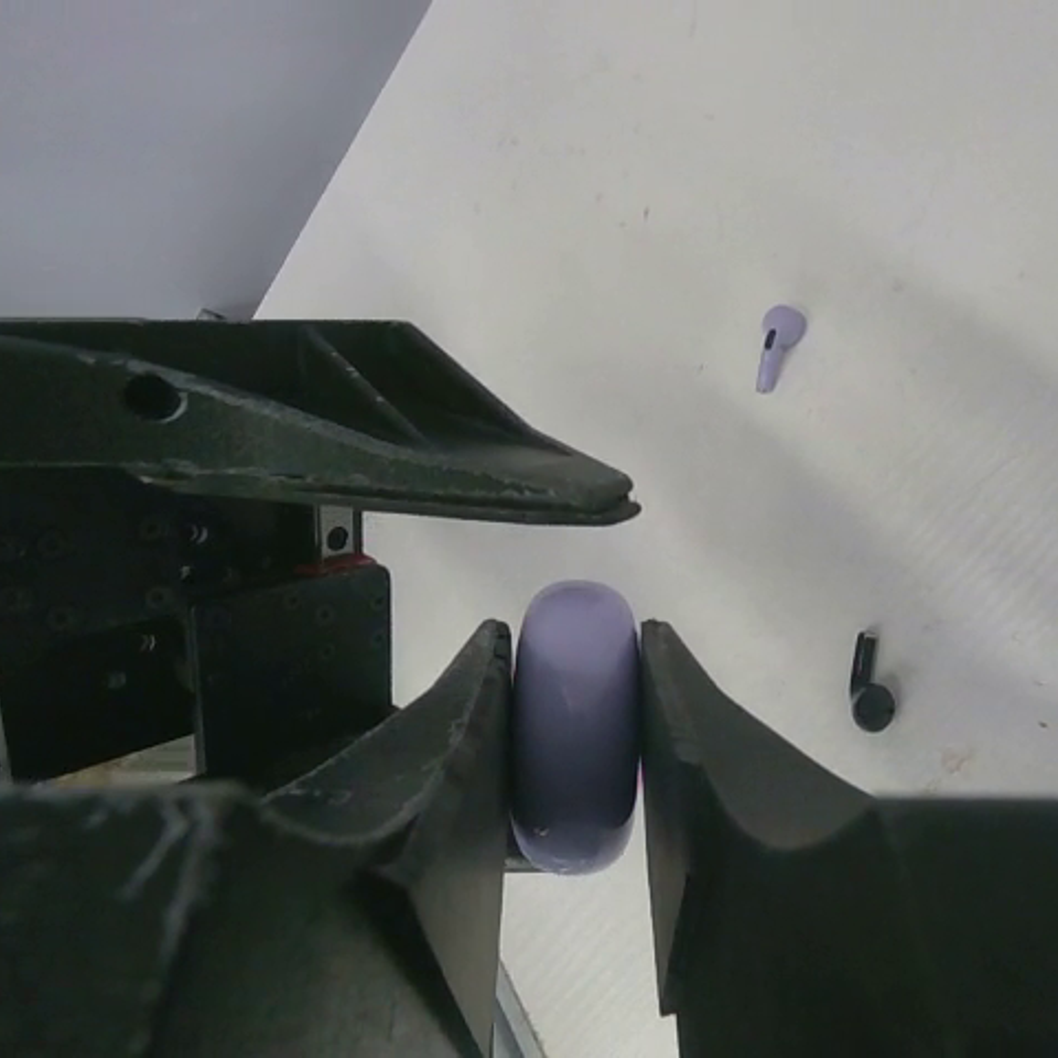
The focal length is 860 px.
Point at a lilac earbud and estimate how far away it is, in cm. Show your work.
Pixel: (576, 710)
Edge pixels: (576, 583), (576, 873)
Span in pixels = 873 − 583 = 290 px
Real span ≈ 4.6 cm
Depth = focal length × real span / span in pixels = 860 × 4.6 / 290 = 13.6 cm
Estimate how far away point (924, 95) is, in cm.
30.9
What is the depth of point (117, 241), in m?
0.641
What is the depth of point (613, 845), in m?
0.131
